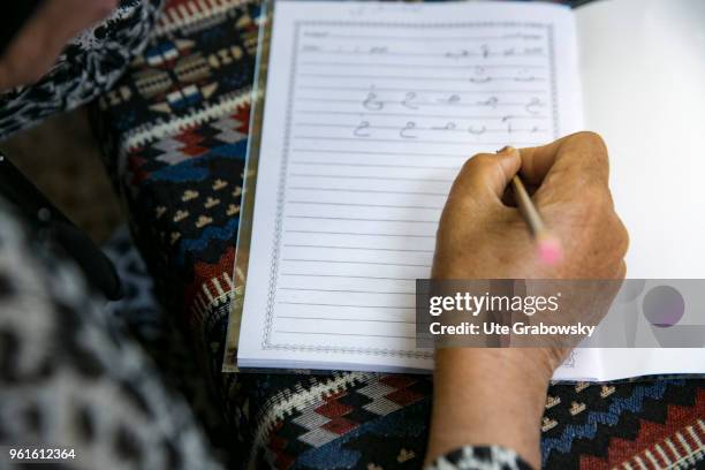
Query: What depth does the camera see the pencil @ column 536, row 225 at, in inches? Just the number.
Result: 19.6
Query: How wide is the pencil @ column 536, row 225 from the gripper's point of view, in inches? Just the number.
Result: 0.3
